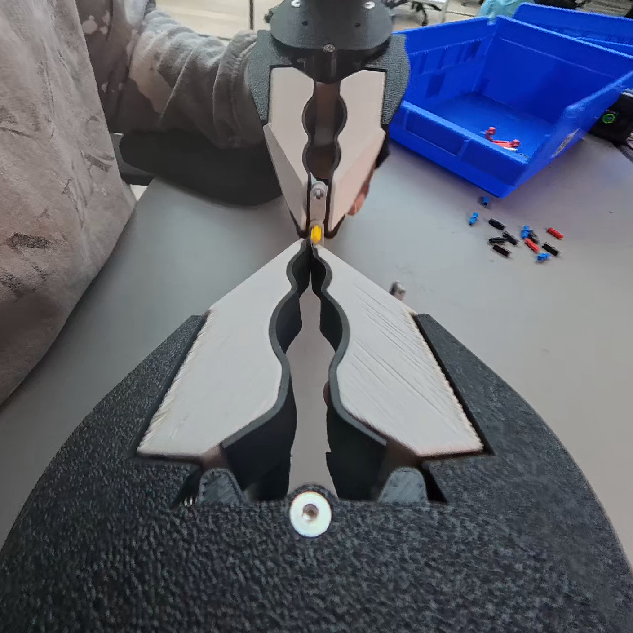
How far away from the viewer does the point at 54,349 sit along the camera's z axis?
22.0 cm

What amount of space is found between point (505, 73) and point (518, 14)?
198mm

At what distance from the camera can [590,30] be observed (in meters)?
0.610

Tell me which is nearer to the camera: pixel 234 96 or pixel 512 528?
pixel 512 528

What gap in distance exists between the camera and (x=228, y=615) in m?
0.046

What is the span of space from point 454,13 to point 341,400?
5.101m

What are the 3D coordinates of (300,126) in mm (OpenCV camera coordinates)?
(-8, -101, 181)

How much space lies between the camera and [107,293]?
249 millimetres

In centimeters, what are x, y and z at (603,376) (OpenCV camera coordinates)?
(19.9, 3.9, 25.7)

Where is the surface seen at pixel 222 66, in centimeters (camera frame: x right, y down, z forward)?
(-8.5, -22.7, 30.3)

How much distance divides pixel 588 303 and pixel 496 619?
1.073ft

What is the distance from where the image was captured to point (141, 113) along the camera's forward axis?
347mm

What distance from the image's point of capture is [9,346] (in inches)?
7.54

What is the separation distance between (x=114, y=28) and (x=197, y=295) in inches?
10.46

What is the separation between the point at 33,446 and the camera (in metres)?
0.189

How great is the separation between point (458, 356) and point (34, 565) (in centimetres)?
8.2

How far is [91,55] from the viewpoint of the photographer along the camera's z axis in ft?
0.988

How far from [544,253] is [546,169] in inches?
6.92

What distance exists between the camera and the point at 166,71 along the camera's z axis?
320 mm
